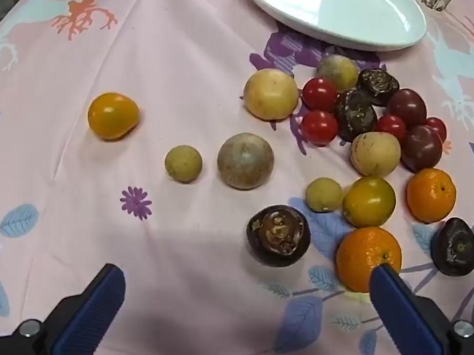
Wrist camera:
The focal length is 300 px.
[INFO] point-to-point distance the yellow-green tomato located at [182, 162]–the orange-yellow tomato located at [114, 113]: 70 mm
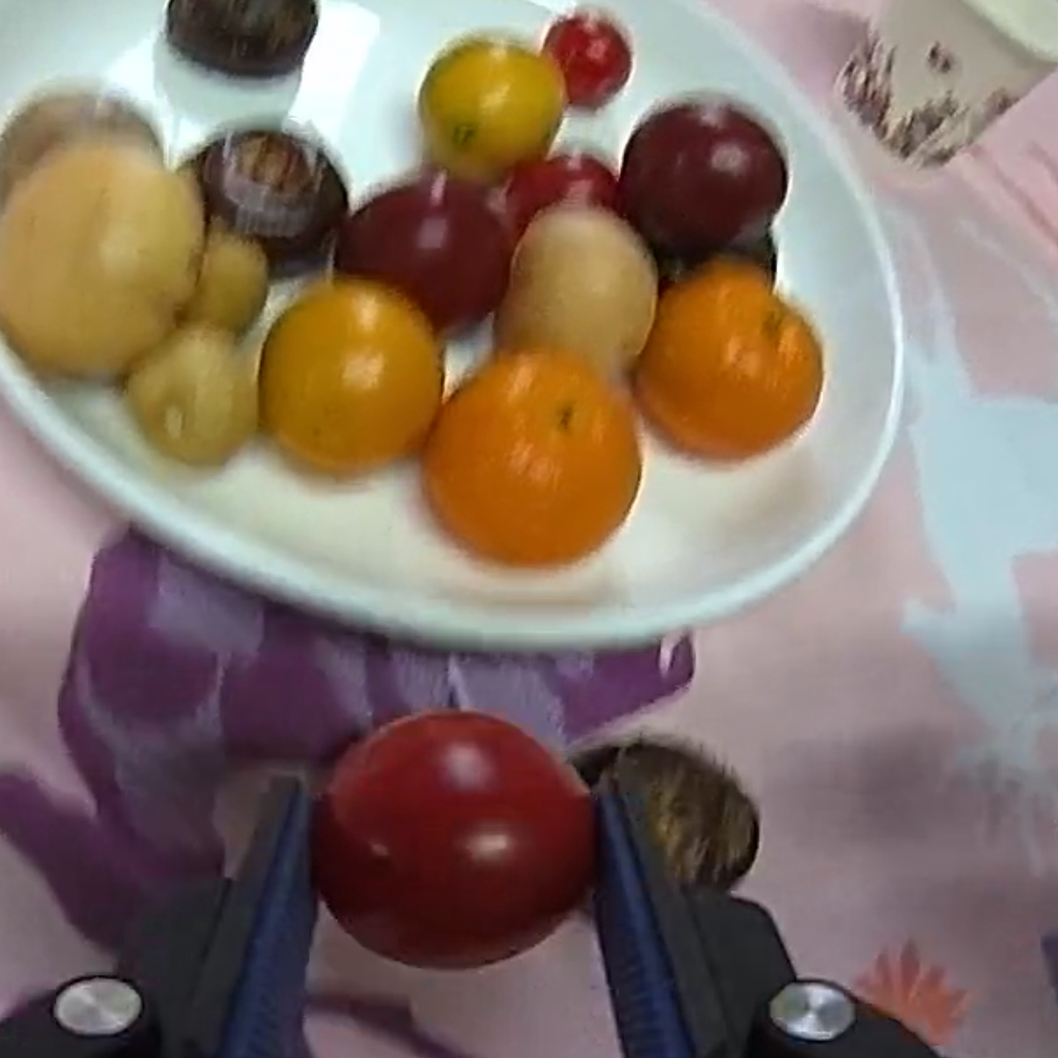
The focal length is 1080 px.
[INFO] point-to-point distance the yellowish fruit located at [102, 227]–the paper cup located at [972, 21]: 283 mm
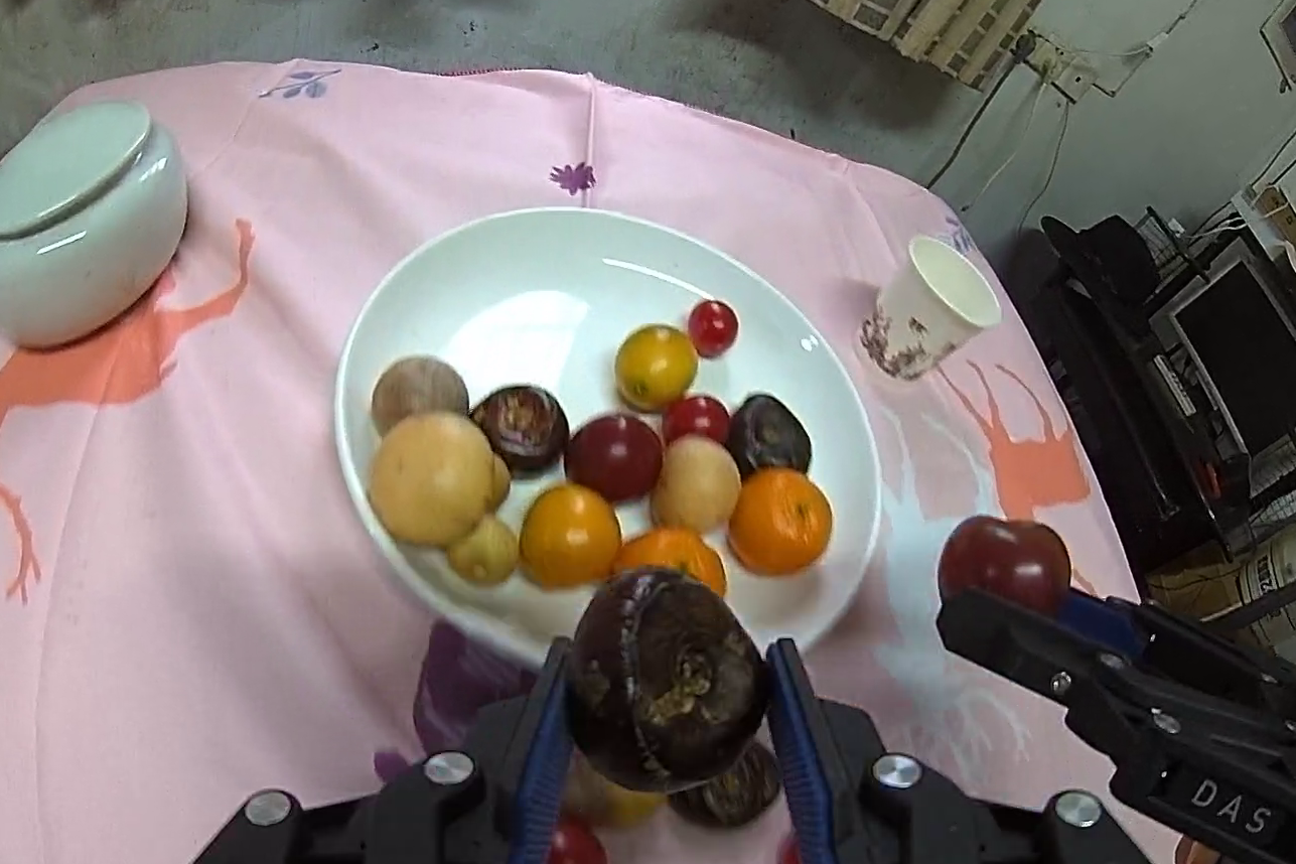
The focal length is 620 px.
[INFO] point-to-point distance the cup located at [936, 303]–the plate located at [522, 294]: 229 mm
